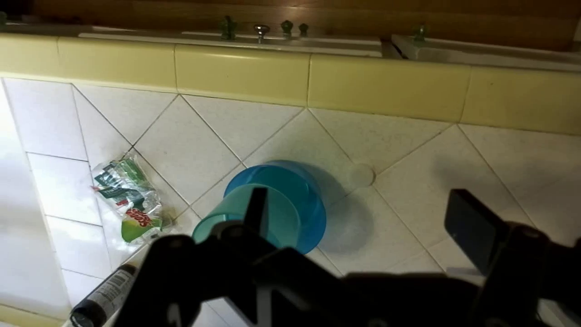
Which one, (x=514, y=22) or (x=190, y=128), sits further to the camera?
(x=514, y=22)

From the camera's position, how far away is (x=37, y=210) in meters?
0.55

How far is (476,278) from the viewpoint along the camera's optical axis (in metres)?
0.37

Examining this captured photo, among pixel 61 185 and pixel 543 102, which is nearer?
pixel 543 102

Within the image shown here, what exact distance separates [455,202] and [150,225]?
0.42 metres

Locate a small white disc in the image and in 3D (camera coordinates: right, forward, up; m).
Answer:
(361, 175), at (0.078, 0.377, -0.012)

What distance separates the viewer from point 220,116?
0.39 metres

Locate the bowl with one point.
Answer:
(313, 220)

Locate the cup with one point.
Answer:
[282,214]

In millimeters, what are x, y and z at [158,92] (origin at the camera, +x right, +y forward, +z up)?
(-161, 400, 87)

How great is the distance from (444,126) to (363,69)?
10.1 cm

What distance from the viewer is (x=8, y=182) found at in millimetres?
536

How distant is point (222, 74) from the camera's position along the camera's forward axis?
36.9 centimetres

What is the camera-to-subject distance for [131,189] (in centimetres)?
44.7

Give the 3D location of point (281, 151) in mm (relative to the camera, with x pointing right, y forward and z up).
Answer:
(-14, 392, 16)

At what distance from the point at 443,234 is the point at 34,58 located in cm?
53.9

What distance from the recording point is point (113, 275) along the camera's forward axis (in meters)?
0.51

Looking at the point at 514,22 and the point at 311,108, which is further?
the point at 514,22

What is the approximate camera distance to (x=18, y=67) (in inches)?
16.80

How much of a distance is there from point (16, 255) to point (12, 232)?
6.0 centimetres
